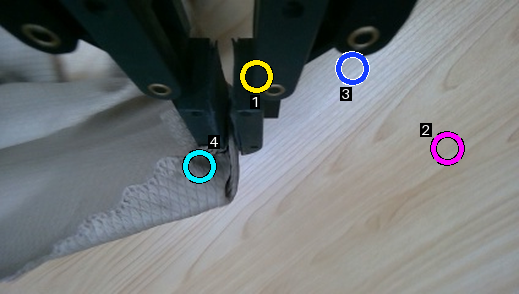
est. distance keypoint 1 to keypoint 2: 17 centimetres.
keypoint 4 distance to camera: 10 centimetres.
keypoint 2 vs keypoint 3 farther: Keypoint 2.
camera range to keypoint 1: 7 centimetres.
